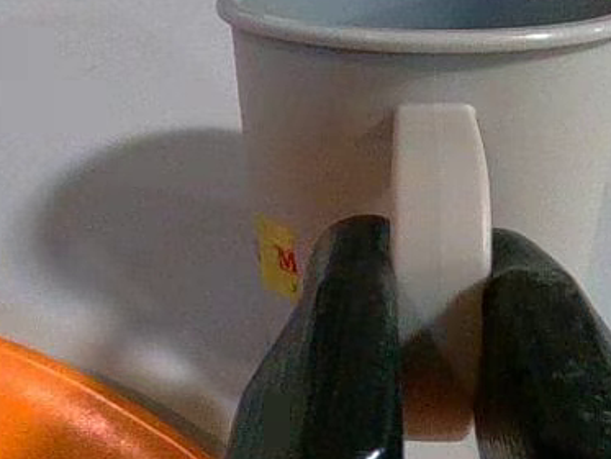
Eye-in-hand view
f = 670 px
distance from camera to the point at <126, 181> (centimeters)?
Approx. 20.5 cm
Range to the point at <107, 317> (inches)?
Approx. 6.6 in
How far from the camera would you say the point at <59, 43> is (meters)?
Approx. 0.256 m
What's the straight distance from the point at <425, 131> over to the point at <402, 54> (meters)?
Approx. 0.015 m
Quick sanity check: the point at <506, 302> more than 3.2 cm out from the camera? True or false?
True
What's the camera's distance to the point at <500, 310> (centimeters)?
Approx. 7.3 cm
